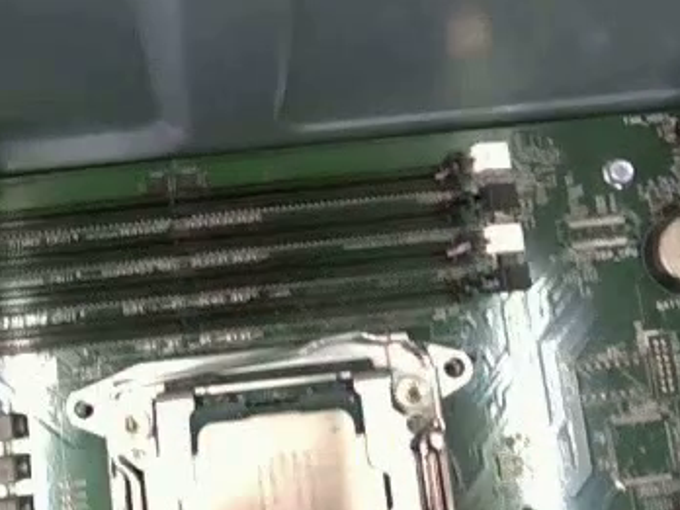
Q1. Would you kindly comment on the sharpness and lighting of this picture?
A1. The picture is rather soft and blurry, with bright glare on some of the shiny areas.

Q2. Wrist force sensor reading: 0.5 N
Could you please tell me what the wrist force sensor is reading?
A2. The wrist force sensor is reading 0.5 N.

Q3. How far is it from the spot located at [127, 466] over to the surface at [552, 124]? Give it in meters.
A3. 0.143

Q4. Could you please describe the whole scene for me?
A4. A green computer motherboard lies in front of a smooth grey surface. A row of long, dark memory slots with black and white end clips runs across it, above a processor held in a metal frame. A round, silvery coin battery is partly visible at the right edge.

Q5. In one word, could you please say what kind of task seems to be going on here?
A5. Electronics

